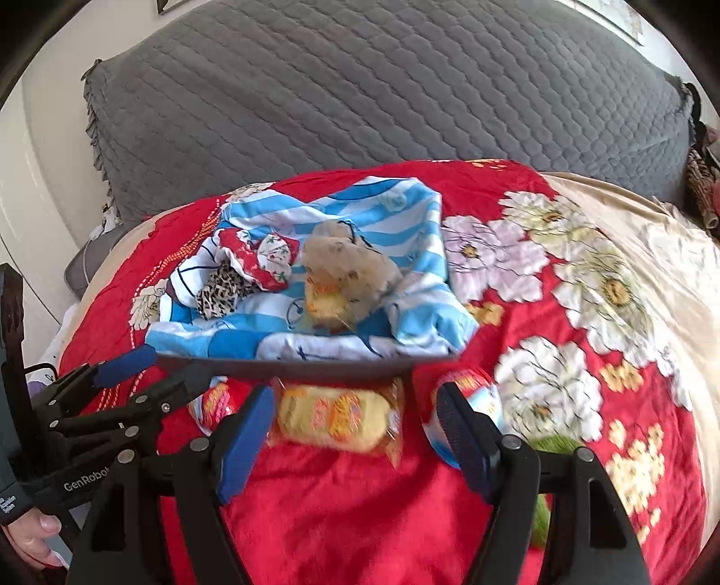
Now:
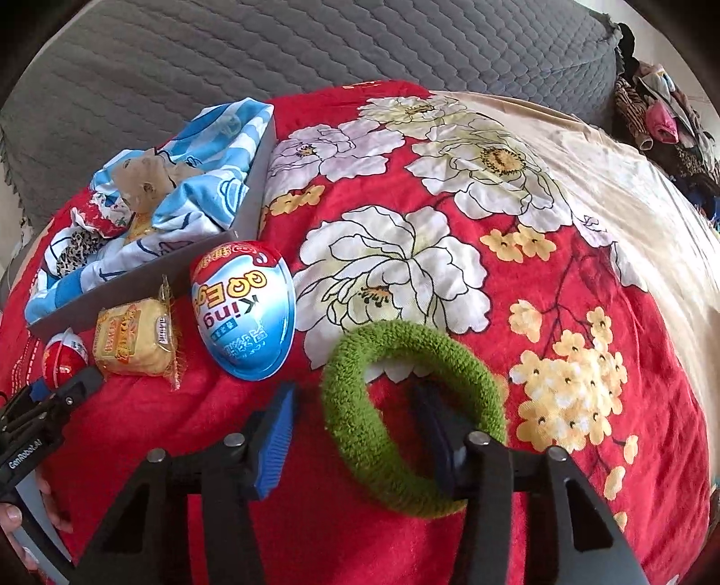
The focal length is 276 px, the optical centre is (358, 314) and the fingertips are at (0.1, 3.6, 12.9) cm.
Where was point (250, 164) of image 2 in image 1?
[447, 274]
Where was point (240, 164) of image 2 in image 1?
[441, 273]
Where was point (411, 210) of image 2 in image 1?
[563, 344]
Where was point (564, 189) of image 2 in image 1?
[652, 317]
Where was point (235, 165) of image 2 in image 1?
[438, 275]
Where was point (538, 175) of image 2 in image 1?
[640, 310]
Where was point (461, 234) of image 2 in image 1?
[590, 368]
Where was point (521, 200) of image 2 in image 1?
[627, 337]
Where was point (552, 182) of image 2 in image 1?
[648, 317]
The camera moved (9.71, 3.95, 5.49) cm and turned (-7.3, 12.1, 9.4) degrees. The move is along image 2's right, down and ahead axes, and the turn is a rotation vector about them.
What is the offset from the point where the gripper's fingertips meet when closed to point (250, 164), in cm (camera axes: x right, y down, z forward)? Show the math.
In image 1: (447, 274)
Lens distortion: too large to triangulate
Depth ≈ 17.2 cm
Right of the camera ≈ -8.0 cm
Down from the camera ≈ -11.1 cm
From the fingertips = (right, down, depth) − fingertips = (-8.0, -11.1, 17.2) − (0.1, 3.6, 12.9) = (-8.1, -14.7, 4.3) cm
Is that point where the fingertips would close? no
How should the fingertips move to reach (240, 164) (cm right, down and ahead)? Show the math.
In image 1: (441, 273)
Lens distortion: too large to triangulate
Depth ≈ 16.1 cm
Right of the camera ≈ -8.3 cm
Down from the camera ≈ -10.5 cm
From the fingertips = (right, down, depth) − fingertips = (-8.3, -10.5, 16.1) − (0.1, 3.6, 12.9) = (-8.4, -14.1, 3.2) cm
Is that point where the fingertips would close? no
